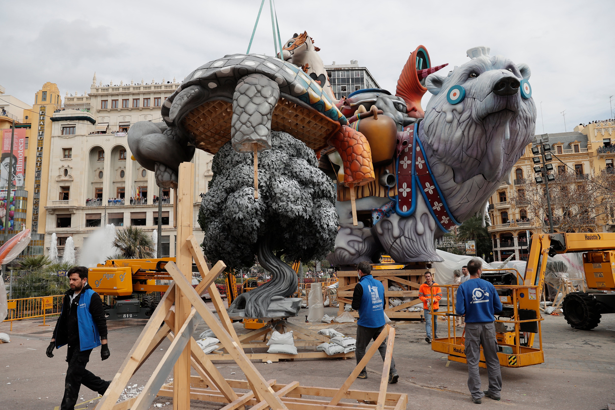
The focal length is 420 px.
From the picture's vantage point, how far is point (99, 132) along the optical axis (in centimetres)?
4303

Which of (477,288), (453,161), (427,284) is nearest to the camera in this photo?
(477,288)

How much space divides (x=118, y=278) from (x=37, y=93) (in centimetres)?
4543

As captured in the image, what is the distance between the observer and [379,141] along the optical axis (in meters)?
10.8

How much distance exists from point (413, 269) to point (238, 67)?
776 cm

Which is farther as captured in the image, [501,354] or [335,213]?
[335,213]

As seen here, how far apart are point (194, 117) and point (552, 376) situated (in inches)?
261

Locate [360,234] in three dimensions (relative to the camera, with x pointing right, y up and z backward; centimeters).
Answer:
(153, -84, -1205)

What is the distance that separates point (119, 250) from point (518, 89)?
29341mm

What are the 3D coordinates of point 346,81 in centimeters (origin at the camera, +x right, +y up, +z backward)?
(515, 1625, -5459)

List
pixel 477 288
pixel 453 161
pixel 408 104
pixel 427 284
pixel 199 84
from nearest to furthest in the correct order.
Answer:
1. pixel 477 288
2. pixel 199 84
3. pixel 427 284
4. pixel 453 161
5. pixel 408 104

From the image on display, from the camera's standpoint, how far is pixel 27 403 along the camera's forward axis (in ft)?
14.9

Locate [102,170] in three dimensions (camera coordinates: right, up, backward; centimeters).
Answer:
(-2088, 349, -4225)

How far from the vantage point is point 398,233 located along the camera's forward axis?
11.4 m

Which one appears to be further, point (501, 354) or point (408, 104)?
point (408, 104)

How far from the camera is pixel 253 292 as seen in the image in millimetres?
7016

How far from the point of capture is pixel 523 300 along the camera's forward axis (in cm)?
614

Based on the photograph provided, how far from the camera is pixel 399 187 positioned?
11.4m

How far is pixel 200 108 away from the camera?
6.88 meters

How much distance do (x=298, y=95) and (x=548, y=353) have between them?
608 cm

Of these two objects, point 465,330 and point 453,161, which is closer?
point 465,330

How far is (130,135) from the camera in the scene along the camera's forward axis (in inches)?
310

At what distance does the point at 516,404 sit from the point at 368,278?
6.81 feet
